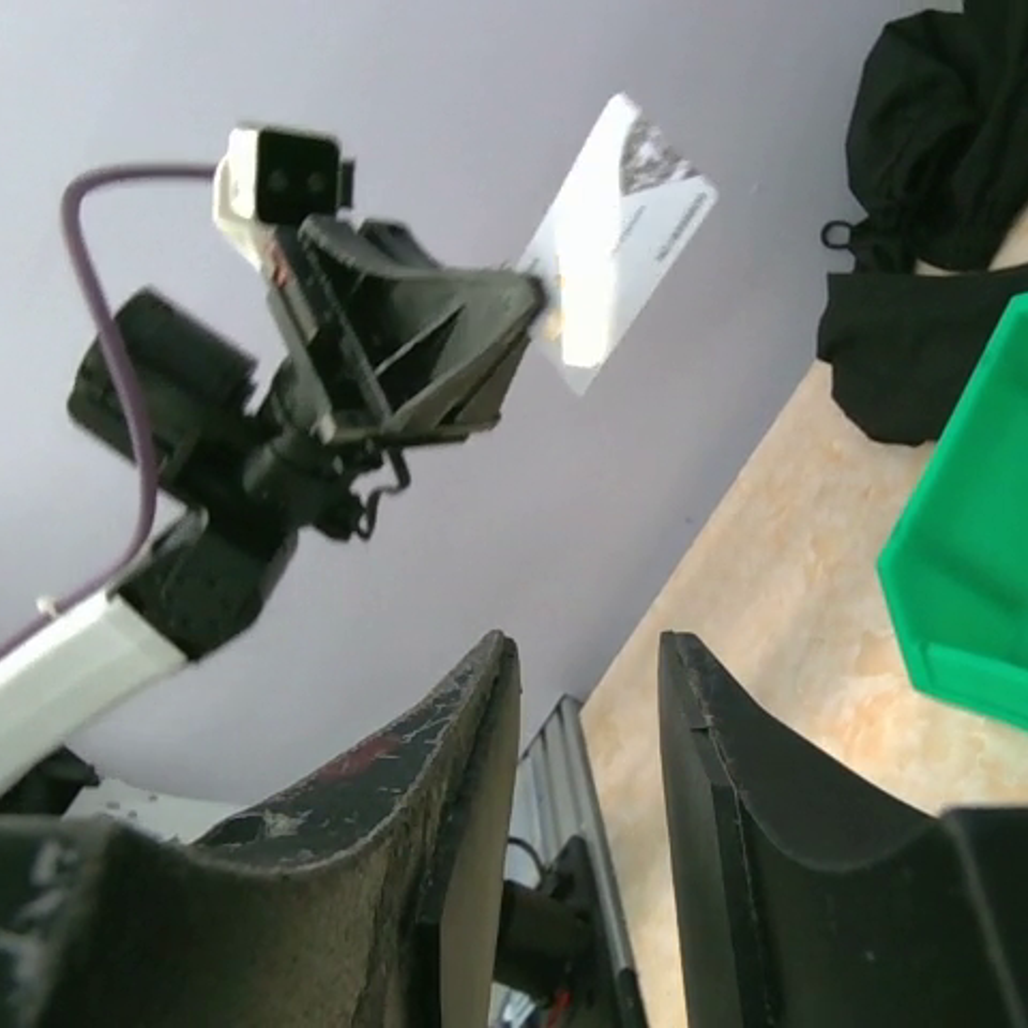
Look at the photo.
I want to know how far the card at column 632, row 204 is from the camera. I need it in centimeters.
29.4
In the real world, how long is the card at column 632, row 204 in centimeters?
8.5
